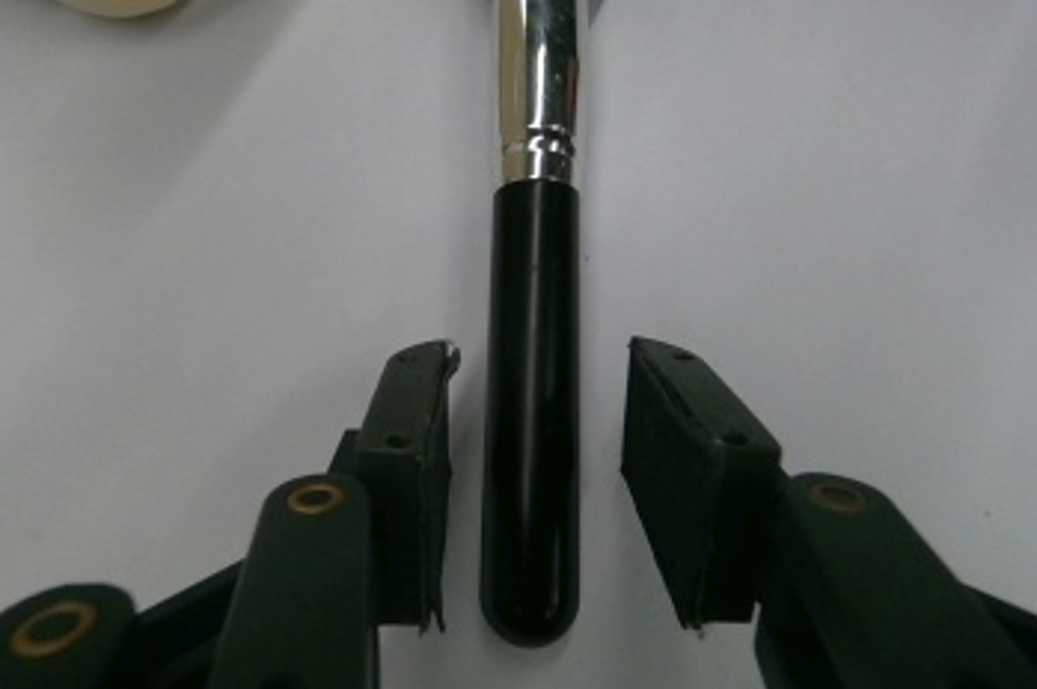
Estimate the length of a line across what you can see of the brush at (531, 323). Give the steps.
Actual span ≈ 1.3 cm
Edges: (491, 323), (577, 323)
Apparent span = 577 − 491 = 86 px
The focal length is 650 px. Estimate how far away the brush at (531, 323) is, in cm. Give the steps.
Distance = focal length × actual span ÷ apparent span = 650 × 1.3 ÷ 86 = 9.8 cm
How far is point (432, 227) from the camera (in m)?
0.13
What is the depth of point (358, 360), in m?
0.13
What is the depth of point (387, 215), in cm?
13.4
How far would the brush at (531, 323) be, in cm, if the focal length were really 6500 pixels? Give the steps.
Distance = focal length × actual span ÷ apparent span = 6500 × 1.3 ÷ 86 = 98.3 cm
